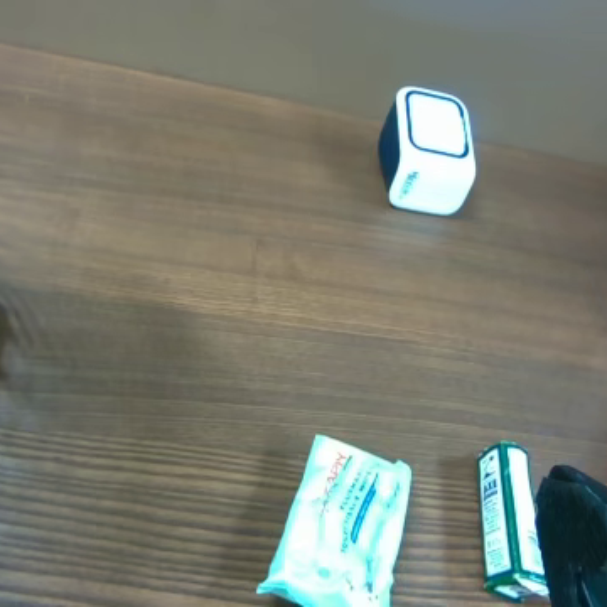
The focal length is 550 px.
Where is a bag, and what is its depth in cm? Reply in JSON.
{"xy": [331, 570], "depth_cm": 30.6}
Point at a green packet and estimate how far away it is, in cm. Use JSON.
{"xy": [499, 471], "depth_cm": 37.8}
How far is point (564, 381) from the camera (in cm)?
49.0
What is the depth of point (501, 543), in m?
0.345
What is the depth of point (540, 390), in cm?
47.8
